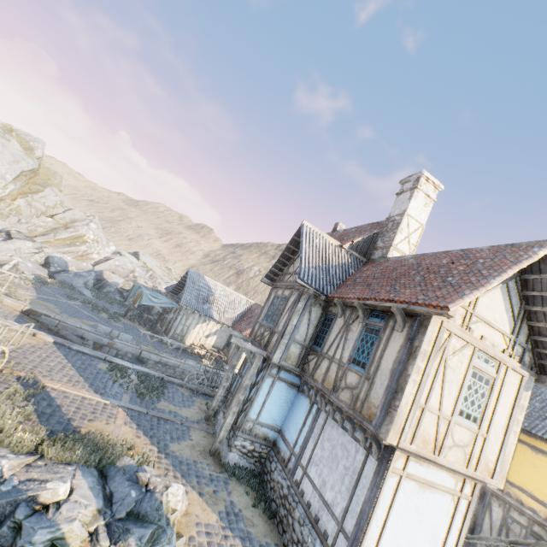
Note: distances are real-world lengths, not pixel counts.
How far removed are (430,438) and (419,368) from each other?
1.66m

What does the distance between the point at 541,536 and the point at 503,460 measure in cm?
707

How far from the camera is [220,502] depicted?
310 inches

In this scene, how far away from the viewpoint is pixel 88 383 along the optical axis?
10.7 meters

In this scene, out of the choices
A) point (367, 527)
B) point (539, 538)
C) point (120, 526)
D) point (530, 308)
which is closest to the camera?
point (120, 526)

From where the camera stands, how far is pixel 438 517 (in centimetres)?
659

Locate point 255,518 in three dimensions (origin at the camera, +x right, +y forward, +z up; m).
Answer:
(-0.51, 7.92, -7.09)

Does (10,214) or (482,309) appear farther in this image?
(10,214)

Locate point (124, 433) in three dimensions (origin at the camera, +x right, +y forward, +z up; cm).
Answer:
(-479, 879, -515)

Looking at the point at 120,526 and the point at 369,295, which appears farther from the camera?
the point at 369,295

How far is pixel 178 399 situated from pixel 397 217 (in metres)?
13.7

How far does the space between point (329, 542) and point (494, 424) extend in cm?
502

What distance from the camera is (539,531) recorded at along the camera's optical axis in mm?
10242

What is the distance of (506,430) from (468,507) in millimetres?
2137

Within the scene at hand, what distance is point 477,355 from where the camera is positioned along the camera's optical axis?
22.5ft

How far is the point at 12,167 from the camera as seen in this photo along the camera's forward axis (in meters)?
28.3

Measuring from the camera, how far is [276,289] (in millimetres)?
13484

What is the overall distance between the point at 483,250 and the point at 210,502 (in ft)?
35.0

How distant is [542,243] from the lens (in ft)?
22.7

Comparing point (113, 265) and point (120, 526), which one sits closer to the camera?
point (120, 526)

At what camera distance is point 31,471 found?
5867mm

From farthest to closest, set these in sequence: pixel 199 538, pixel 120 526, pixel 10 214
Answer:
pixel 10 214 > pixel 199 538 > pixel 120 526

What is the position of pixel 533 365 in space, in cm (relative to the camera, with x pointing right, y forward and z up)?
(729, 766, -257)
